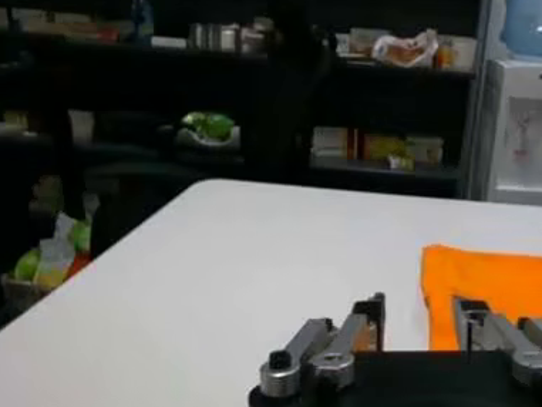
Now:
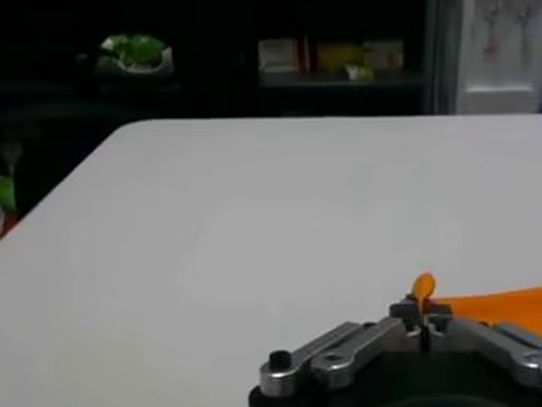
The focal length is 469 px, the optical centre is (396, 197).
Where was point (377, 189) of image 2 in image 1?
[383, 245]
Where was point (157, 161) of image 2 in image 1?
[222, 208]
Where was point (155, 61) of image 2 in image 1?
[224, 136]
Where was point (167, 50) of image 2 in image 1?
[235, 128]
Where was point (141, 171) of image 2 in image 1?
[210, 214]
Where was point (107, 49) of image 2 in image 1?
[187, 122]
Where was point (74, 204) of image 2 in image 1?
[160, 230]
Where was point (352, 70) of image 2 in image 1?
[393, 160]
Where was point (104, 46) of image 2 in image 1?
[185, 120]
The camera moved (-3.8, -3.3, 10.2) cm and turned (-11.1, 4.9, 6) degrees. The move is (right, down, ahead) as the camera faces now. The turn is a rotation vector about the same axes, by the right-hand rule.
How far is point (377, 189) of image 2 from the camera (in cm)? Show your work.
Match in image 1: (383, 245)
Lens distortion: small
Corrected for the turn = (383, 245) rotated by (11.1, -4.9, -6) degrees = (343, 157)
Shift in x = 343 - 377 = -34 px
Pixels from centre = 343 - 396 = -53 px
Depth = (focal length * move right - pixels from centre * move ahead) / shift = (469 * (-3.8) - (-53) * 10.2) / (-34) = (-1782.2 - (-540.6)) / (-34) = -1241.6 / (-34) = 36.5 cm
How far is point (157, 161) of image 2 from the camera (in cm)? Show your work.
Match in image 1: (222, 208)
Lens distortion: small
Corrected for the turn = (222, 208) rotated by (11.1, -4.9, -6) degrees = (170, 137)
Shift in y = 137 - 161 = -24 px
Pixels from centre = 137 - 197 = -60 px
Depth = (focal length * move down - pixels from centre * move ahead) / shift = (469 * (-3.3) - (-60) * 10.2) / (-24) = (-1547.7 - (-612)) / (-24) = -935.7 / (-24) = 39.0 cm
